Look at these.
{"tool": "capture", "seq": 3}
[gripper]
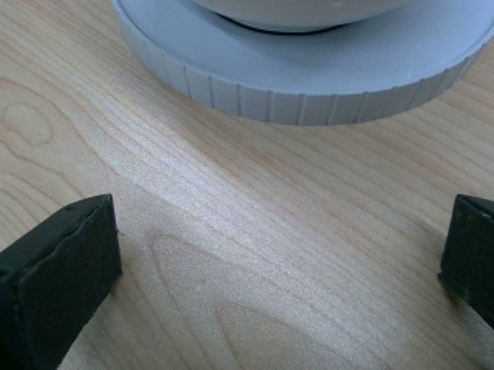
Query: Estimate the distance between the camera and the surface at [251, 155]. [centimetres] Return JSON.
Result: {"result_cm": 11.2}
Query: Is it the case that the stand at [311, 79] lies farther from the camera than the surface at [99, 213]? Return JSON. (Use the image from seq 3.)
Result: {"result": true}
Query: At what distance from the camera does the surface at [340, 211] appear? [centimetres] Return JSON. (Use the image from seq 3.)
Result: {"result_cm": 10.2}
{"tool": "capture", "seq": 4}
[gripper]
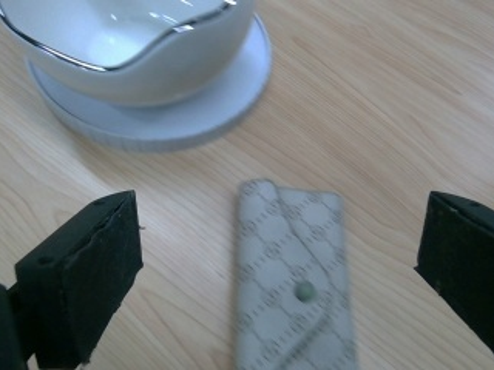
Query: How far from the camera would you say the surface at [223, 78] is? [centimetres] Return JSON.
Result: {"result_cm": 23.4}
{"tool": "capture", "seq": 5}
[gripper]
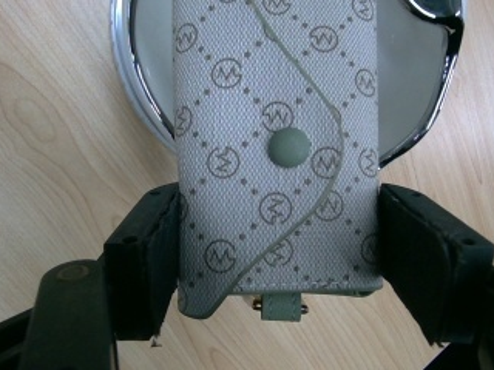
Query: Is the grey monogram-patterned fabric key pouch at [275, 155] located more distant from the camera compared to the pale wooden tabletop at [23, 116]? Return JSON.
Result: {"result": false}
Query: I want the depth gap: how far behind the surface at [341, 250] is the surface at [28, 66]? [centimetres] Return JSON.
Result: {"result_cm": 8.7}
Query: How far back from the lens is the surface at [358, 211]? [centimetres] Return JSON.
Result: {"result_cm": 8.3}
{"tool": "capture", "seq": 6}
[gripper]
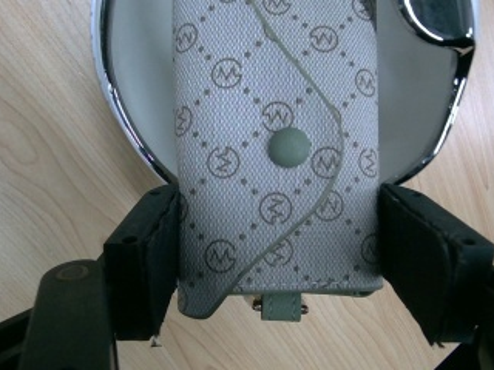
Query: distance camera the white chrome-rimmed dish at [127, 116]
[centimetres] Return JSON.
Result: {"result_cm": 11.7}
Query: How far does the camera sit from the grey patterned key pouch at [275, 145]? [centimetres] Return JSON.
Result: {"result_cm": 7.9}
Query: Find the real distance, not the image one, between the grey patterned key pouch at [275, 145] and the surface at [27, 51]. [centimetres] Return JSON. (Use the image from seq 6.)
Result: {"result_cm": 14.7}
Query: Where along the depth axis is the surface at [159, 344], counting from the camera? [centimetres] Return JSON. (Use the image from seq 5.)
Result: {"result_cm": 21.9}
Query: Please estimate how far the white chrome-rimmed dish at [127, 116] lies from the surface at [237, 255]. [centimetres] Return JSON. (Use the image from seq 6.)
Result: {"result_cm": 6.7}
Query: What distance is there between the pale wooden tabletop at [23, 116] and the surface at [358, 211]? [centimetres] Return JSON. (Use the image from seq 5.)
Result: {"result_cm": 17.3}
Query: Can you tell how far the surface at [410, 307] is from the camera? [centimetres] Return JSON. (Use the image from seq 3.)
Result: {"result_cm": 8.9}
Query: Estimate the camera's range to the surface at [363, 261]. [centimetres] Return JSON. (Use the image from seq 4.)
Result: {"result_cm": 20.8}
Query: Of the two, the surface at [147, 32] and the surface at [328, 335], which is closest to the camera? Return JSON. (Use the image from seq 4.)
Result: {"result": "surface at [328, 335]"}
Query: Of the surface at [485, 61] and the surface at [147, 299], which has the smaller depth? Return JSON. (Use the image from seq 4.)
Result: {"result": "surface at [147, 299]"}
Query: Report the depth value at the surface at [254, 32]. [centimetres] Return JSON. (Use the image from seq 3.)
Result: {"result_cm": 12.1}
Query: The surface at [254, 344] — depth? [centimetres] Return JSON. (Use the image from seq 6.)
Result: {"result_cm": 23.8}
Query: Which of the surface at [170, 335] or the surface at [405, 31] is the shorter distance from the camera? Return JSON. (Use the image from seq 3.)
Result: {"result": "surface at [170, 335]"}
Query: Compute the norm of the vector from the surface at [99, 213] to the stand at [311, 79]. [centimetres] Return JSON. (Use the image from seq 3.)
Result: {"result_cm": 7.6}
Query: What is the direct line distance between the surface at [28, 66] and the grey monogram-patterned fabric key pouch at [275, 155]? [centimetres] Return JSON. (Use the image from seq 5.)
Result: {"result_cm": 15.6}
